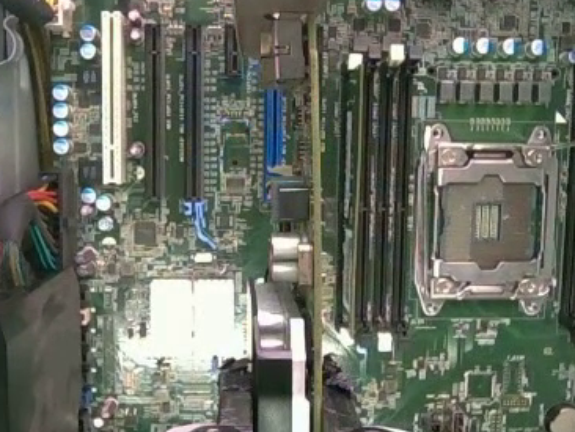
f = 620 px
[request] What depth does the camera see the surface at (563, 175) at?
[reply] Around 340 mm.
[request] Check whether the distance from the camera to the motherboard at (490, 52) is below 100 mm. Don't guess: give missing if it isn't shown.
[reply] No.
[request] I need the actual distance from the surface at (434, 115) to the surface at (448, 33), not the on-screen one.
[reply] roughly 43 mm
